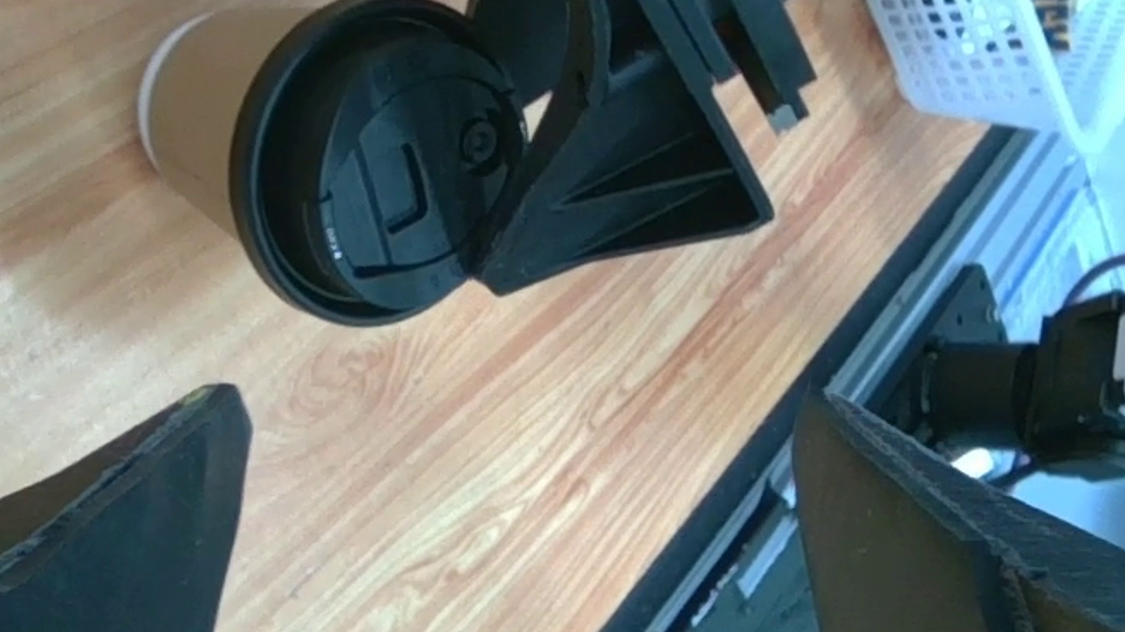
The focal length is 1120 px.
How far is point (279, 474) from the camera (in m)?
0.38
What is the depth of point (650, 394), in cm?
50.7
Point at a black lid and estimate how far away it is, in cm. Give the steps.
Position in the image: (382, 121)
Endpoints: (306, 310), (436, 3)
Apparent size = sqrt((436 - 306)^2 + (310 - 3)^2) = 333 px
Physical size ≈ 8.7 cm
Distance = focal length * physical size / apparent size = 1120 * 8.7 / 333 = 29.3 cm
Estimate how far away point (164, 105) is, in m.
0.33
